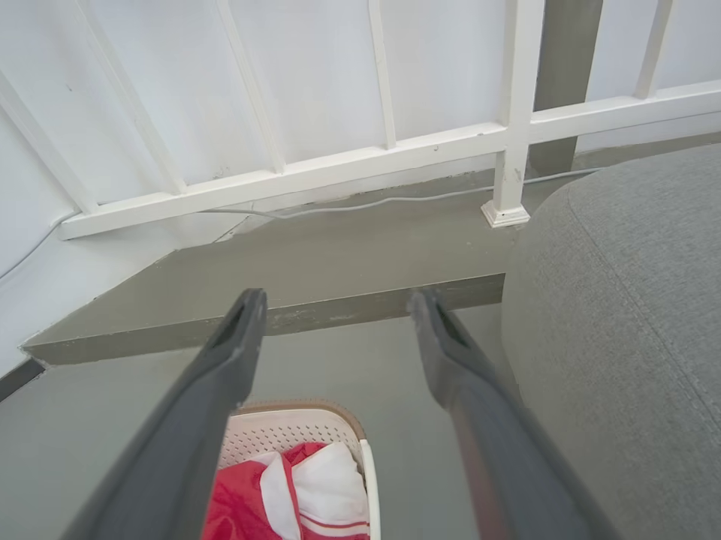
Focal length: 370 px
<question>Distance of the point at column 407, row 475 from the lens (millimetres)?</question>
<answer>482</answer>
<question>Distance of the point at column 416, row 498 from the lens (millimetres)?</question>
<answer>462</answer>
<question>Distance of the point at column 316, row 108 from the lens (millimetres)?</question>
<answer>800</answer>
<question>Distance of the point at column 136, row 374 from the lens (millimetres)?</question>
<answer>682</answer>
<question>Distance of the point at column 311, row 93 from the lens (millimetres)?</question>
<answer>778</answer>
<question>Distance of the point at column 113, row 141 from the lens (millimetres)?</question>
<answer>677</answer>
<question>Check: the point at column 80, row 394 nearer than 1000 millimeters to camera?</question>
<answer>yes</answer>
